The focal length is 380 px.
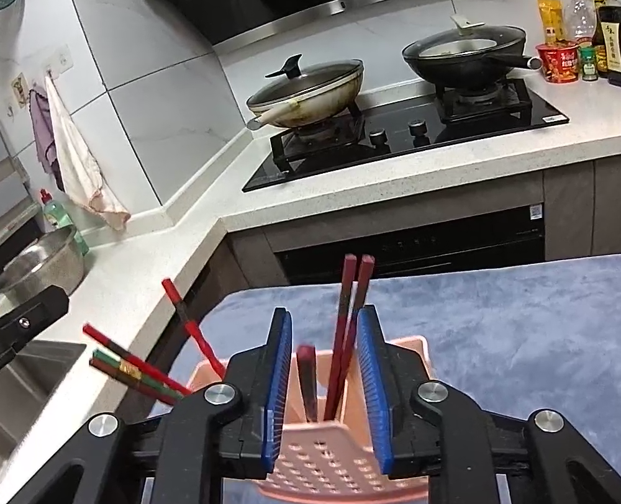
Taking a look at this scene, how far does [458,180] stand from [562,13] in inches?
31.22

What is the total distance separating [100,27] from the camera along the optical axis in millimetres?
680

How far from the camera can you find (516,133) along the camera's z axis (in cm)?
68.0

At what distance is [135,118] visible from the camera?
79.6cm

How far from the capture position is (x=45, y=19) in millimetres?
618

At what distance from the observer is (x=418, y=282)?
1.693ft

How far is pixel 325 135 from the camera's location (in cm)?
97.0

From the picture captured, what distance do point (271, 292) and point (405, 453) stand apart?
1.856ft

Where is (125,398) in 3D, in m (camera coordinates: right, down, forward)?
(-0.281, 0.227, 0.509)

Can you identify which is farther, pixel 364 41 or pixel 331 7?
pixel 364 41

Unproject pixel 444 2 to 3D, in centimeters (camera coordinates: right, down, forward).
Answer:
(40.4, -75.3, 93.7)

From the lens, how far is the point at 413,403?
3.10 inches

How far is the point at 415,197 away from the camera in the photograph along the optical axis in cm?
71.8

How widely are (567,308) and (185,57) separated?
1.126 meters

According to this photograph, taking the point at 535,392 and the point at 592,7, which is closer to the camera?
the point at 535,392

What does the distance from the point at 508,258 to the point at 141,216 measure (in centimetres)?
85.7

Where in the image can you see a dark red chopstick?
[307,383]

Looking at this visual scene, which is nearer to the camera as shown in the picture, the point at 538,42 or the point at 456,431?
the point at 456,431
